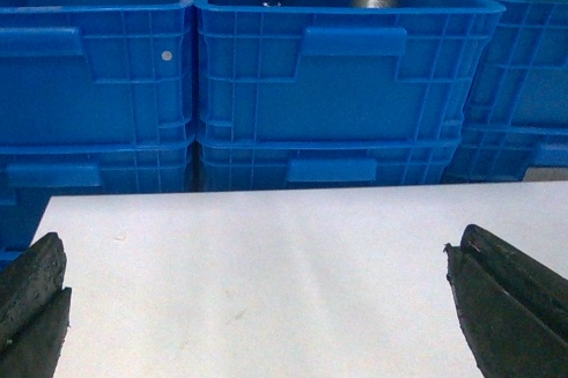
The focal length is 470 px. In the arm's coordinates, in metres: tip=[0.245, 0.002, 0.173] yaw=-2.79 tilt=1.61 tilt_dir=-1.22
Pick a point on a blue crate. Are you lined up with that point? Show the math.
Blue crate: pixel (29, 46)
Going straight down, the gripper lands: below the picture
Offset right in the picture ~ -0.188 m
Offset up in the picture ~ 0.356 m
Picture right, in the arm's axes = (cos(yaw), sin(yaw)) = (cos(-2.79), sin(-2.79)) = (-0.939, -0.344)
Picture up, in the arm's axes = (-sin(yaw), cos(yaw)) = (0.344, -0.939)
Move = offset right * picture right + offset up * picture up = -0.188 * (-0.939, -0.344) + 0.356 * (0.344, -0.939) = (0.299, -0.270) m
Target = tip + move = (0.245, 0.002) + (0.299, -0.270) = (0.544, -0.268) m
Length of the move = sqrt(0.299**2 + (-0.270)**2) = 0.403 m
Lined up (within 0.02 m)? 0.403 >= 0.02, so no
